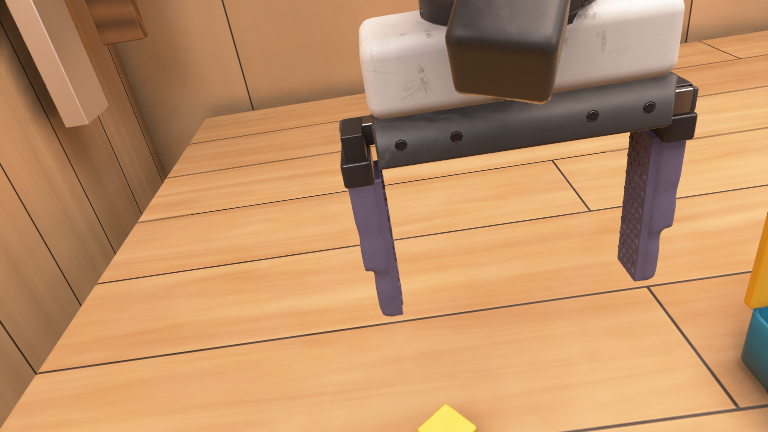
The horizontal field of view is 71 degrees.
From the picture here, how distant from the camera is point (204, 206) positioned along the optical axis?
26.08 inches

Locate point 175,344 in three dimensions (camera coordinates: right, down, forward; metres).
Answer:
(-0.176, 0.109, 0.452)

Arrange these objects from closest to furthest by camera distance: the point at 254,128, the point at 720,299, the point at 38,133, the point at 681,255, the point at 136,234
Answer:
the point at 720,299, the point at 681,255, the point at 136,234, the point at 38,133, the point at 254,128

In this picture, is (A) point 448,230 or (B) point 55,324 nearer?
(A) point 448,230

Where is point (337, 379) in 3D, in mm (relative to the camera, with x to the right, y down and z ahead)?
(-34, 120, 393)

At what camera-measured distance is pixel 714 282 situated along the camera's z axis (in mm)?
423

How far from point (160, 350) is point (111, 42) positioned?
514 millimetres

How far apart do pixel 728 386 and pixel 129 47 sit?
3.177 feet

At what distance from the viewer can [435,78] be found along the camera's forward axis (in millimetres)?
185

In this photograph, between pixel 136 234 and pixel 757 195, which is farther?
pixel 136 234

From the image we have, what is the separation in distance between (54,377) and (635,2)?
19.08 inches

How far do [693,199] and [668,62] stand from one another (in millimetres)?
396

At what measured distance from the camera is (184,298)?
505mm

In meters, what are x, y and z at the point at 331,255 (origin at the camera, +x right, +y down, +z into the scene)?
(-0.052, 0.039, 0.531)

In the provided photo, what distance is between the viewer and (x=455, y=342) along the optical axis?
0.408 metres

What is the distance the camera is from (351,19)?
919mm

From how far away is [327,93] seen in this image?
984mm

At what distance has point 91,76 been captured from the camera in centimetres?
70.7

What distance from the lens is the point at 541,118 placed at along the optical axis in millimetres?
196

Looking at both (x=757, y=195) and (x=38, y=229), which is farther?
(x=38, y=229)

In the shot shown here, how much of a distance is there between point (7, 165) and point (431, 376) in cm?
55.5

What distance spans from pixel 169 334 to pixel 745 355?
43.7cm

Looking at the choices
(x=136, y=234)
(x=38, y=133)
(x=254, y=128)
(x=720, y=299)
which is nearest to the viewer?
(x=720, y=299)
